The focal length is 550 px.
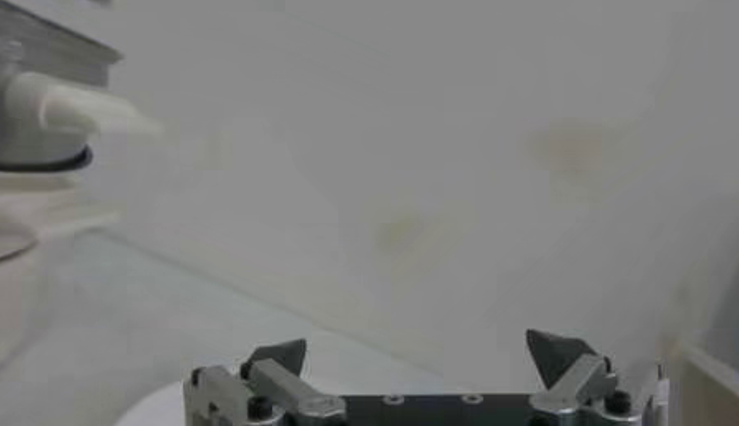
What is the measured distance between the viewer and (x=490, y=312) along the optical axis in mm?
688

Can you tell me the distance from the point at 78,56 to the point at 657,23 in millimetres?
638

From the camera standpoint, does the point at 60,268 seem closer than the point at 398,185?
Yes

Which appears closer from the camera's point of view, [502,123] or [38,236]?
[38,236]

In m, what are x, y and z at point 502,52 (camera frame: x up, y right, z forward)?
(0.195, 0.162, 0.655)

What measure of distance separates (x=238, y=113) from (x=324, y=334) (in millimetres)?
286

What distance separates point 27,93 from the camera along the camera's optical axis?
0.866 feet

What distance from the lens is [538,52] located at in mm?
656

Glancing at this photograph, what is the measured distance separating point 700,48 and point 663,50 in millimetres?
47

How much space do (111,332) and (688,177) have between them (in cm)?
67.5

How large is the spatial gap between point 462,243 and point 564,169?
6.23 inches

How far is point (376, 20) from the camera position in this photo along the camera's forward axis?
65.5 centimetres

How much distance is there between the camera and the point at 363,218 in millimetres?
674

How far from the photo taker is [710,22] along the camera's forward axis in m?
0.65

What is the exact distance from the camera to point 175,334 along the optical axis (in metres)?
0.51

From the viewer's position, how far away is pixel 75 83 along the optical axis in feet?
1.00

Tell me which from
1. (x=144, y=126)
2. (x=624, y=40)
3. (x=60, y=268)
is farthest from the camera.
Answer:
(x=624, y=40)

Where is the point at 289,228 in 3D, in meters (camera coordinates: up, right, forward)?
(-0.020, -0.097, 0.673)

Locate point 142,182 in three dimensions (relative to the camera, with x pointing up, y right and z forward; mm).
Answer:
(36, -272, 667)

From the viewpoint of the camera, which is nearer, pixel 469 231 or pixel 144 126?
pixel 144 126

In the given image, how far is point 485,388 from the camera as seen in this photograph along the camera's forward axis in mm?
697

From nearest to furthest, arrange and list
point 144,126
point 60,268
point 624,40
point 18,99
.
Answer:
1. point 18,99
2. point 144,126
3. point 60,268
4. point 624,40

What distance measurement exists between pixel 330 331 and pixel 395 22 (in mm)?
383
